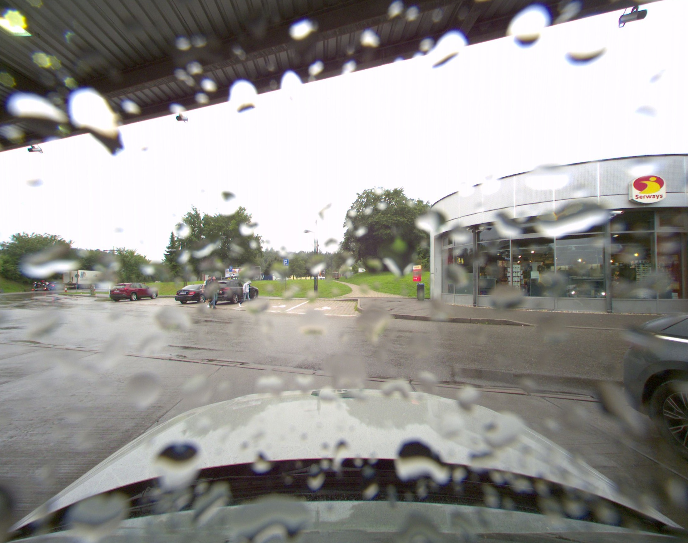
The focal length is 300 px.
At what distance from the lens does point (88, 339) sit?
774 cm

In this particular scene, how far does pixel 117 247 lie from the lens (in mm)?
67042

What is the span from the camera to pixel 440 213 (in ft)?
53.0

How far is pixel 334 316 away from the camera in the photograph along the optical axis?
1205cm

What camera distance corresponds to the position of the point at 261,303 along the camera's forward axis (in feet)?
64.5

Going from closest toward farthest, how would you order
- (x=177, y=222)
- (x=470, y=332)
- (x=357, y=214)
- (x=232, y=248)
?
1. (x=470, y=332)
2. (x=357, y=214)
3. (x=232, y=248)
4. (x=177, y=222)

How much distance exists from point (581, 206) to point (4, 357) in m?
16.9

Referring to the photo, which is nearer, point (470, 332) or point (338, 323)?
point (470, 332)

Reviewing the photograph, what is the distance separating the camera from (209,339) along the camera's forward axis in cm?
756

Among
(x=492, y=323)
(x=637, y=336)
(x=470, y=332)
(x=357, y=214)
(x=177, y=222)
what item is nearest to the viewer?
(x=637, y=336)

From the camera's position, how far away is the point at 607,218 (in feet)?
37.0

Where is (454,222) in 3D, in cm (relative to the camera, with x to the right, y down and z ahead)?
(531, -234, 1481)

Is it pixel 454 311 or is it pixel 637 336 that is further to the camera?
pixel 454 311

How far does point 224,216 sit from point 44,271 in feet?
123

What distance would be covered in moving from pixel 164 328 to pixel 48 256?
67.4 metres

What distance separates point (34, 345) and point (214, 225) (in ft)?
149

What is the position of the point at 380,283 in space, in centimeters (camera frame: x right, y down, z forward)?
(348, 117, 2974)

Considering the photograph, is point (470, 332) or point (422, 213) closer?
point (470, 332)

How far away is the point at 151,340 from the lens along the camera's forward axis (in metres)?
7.55

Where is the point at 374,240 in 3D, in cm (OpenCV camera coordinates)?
(432, -438, 4430)

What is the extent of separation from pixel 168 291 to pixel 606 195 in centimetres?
4205

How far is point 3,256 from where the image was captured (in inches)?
1948

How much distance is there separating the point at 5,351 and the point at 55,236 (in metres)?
72.2
